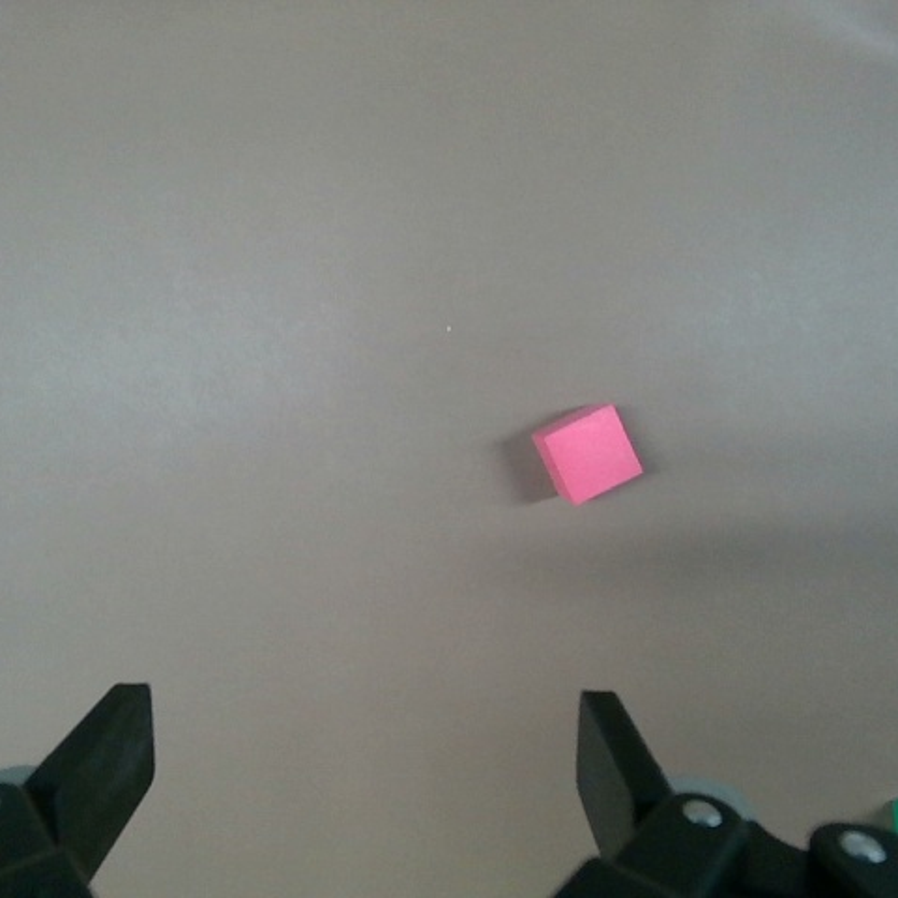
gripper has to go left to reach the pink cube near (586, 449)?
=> No
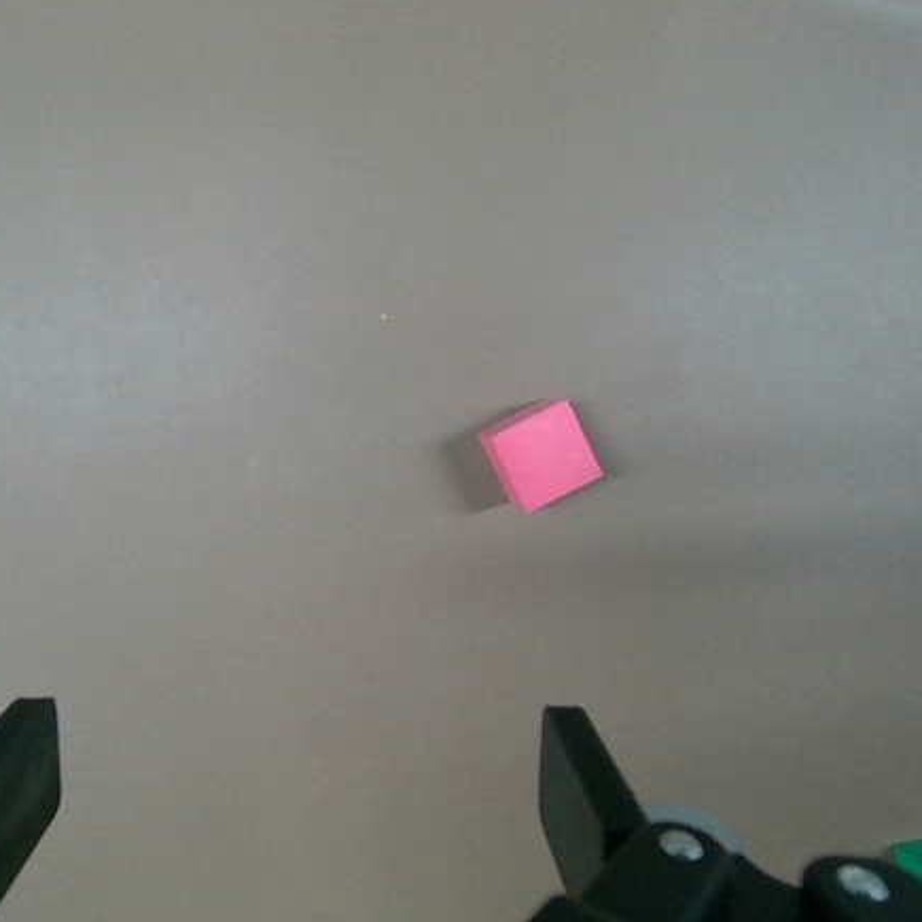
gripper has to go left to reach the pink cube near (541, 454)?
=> No
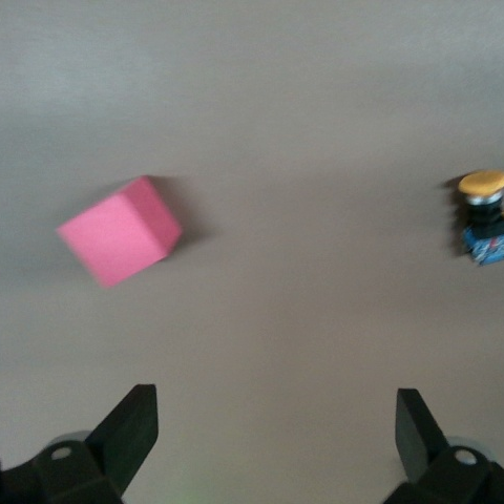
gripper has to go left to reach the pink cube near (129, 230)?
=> Yes
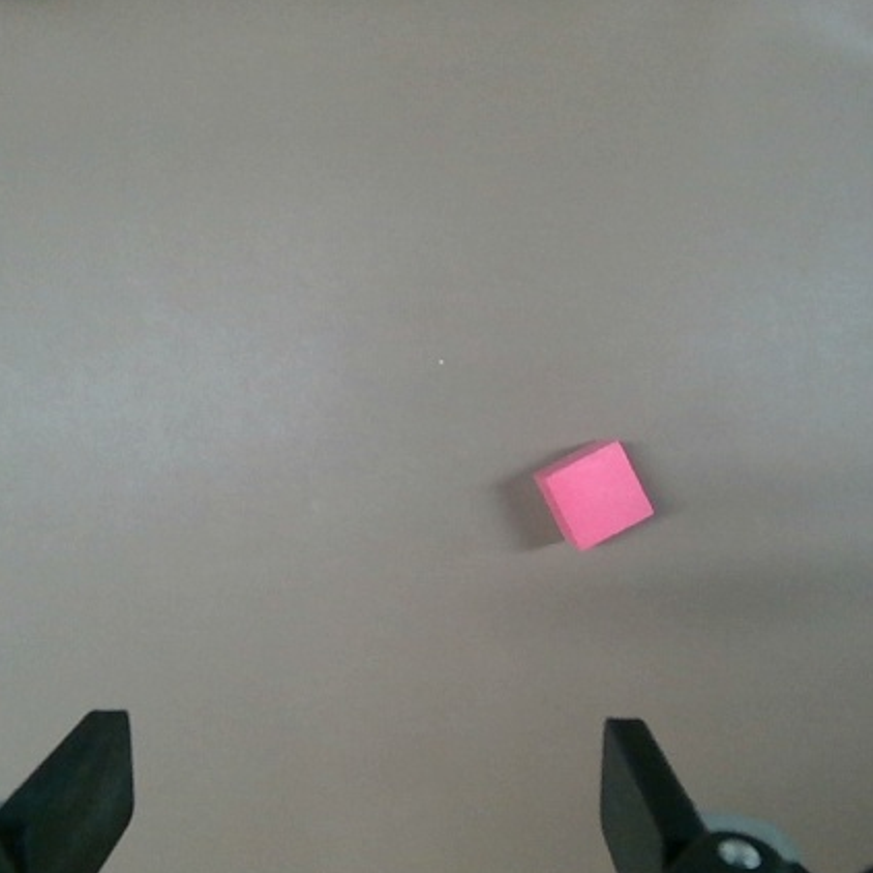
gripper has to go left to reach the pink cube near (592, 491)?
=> No
